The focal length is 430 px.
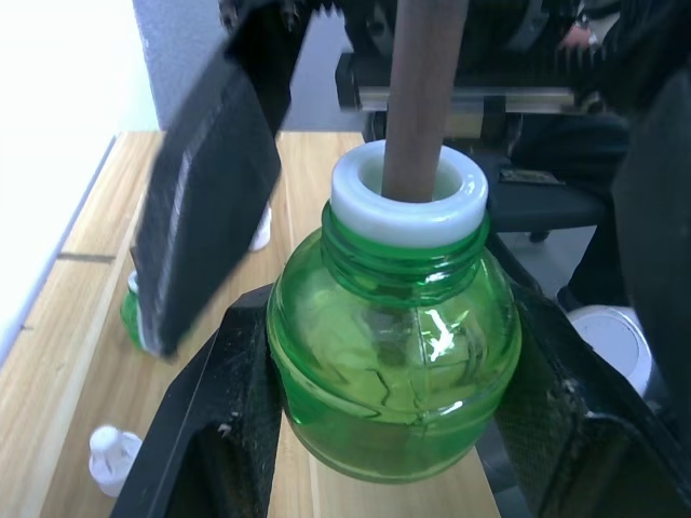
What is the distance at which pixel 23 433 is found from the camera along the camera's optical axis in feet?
0.773

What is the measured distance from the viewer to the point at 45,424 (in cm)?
23.9

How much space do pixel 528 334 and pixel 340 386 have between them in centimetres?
3.1

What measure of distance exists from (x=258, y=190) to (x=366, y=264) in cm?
3.5

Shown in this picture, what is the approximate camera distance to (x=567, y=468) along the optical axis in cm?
6.1

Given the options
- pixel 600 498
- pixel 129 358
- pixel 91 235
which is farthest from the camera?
pixel 91 235

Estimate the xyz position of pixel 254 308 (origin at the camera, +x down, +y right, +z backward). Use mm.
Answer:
(9, -15, -73)

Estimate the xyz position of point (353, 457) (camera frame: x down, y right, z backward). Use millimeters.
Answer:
(32, 1, -70)

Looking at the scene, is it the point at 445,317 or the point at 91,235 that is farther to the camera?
the point at 91,235

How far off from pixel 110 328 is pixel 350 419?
27.1 centimetres

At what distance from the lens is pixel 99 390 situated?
0.831 ft

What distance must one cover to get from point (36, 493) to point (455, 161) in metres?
0.261

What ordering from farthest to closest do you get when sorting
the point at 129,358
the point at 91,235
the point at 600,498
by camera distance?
the point at 91,235 → the point at 129,358 → the point at 600,498

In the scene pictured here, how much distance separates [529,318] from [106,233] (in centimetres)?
37.4

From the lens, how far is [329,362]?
6.4 centimetres

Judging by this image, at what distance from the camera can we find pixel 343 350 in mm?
63

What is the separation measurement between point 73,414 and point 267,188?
0.233 m

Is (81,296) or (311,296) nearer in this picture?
(311,296)

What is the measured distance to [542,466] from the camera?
2.53 inches

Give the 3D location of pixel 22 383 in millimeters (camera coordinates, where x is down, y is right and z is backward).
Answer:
(77, -196, -258)

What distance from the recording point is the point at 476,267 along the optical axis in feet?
0.214

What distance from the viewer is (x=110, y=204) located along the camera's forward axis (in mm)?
390

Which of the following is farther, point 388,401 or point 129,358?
point 129,358
